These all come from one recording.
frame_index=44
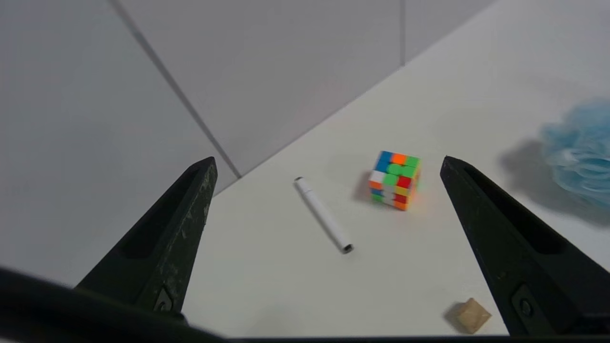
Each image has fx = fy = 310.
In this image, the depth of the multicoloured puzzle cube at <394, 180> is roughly 41.2 centimeters.
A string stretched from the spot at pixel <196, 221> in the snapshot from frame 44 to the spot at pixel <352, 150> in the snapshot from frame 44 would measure 47.0 centimeters.
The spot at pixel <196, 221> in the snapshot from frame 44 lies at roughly 9.4 centimeters from the camera.
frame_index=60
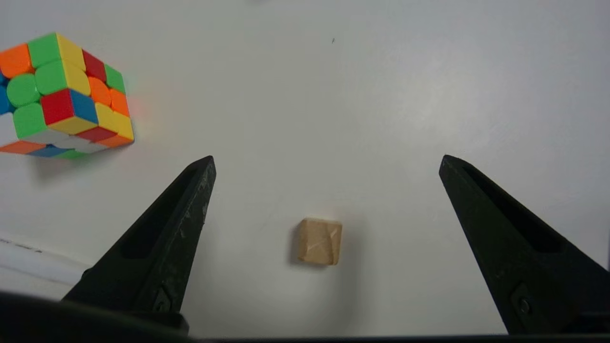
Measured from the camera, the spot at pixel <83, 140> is 20.7 centimeters away.
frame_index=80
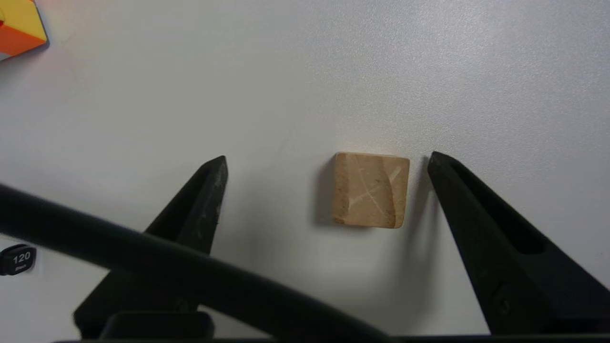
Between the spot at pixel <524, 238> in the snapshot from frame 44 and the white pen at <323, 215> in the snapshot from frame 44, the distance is 39.8 centimeters.
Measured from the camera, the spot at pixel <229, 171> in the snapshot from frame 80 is 13.5 centimeters away.
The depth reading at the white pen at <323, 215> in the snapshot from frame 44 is 47.0 centimeters.
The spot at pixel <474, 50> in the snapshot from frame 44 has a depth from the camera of 60.6 centimeters.
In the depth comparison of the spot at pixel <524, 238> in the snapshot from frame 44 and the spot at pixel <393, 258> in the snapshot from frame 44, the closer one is the spot at pixel <524, 238> in the snapshot from frame 44.
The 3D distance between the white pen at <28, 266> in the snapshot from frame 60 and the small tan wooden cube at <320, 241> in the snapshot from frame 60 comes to 23.2 centimeters.
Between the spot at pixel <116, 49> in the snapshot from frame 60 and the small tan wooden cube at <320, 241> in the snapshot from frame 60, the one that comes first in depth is the small tan wooden cube at <320, 241> in the snapshot from frame 60.
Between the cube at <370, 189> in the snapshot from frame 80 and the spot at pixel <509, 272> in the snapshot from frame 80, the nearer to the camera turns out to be the spot at pixel <509, 272> in the snapshot from frame 80.
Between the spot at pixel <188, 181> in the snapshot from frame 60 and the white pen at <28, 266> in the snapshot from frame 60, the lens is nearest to the spot at pixel <188, 181> in the snapshot from frame 60.
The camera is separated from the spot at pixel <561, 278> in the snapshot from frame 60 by 6.6 centimeters.
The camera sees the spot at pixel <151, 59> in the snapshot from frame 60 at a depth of 24.3 centimeters.
